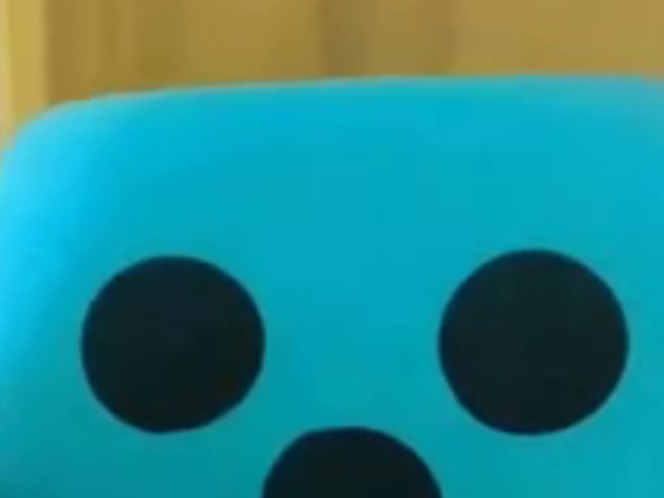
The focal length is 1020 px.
Q: Relative to the camera, is the spot at pixel (64, 73) nearer than the spot at pixel (471, 205)?
A: nope
Q: How much is the distance from the spot at pixel (593, 236) to the teal die at (1, 446)? Roughly is fine.
A: 6 centimetres
Q: How far away does the teal die at (1, 446) sit from the point where this was shot? Roughly is fine.
A: 9 centimetres
Q: Measure the straight-line distance from the spot at pixel (377, 477) to the spot at pixel (64, 73). Roughly is fine.
A: 14 centimetres
Q: Depth estimate for the spot at pixel (189, 377), please. Roughly is fine.
A: 9 centimetres
